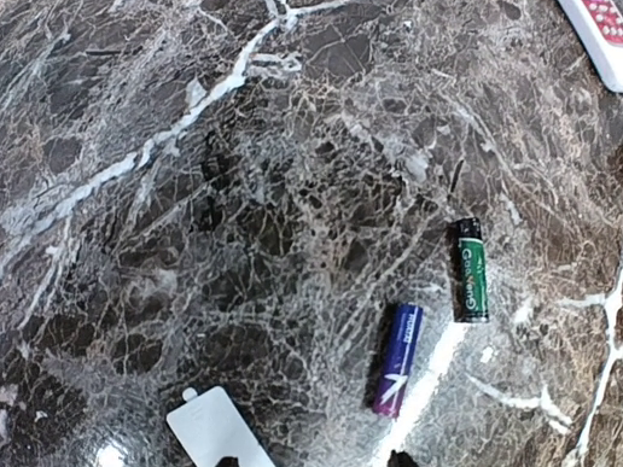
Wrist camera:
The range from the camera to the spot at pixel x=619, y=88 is 20.4 cm.
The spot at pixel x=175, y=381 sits 13.5 cm from the camera.
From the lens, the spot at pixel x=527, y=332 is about 16.4 cm away.
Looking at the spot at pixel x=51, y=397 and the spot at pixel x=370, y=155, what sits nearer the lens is the spot at pixel x=51, y=397.
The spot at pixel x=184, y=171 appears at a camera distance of 15.1 cm.
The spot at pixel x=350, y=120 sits 16.8 cm from the camera.
